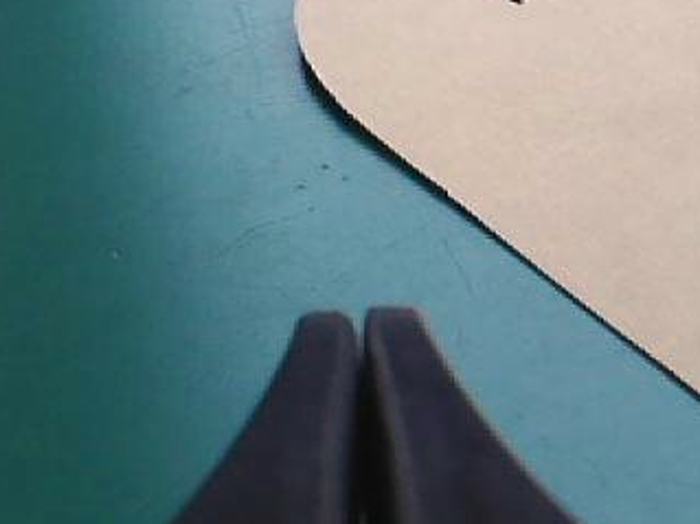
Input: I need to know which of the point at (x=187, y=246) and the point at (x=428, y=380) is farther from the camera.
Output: the point at (x=187, y=246)
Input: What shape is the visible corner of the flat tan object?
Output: Rounded
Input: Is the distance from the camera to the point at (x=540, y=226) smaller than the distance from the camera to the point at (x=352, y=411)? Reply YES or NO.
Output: NO
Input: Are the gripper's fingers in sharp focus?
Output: No, the fingers look blurry.
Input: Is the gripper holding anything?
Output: No, its two dark fingers are closed together with nothing visible between them.
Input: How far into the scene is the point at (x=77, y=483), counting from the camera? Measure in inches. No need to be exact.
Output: 12 inches
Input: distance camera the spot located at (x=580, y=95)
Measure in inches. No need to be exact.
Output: 16 inches
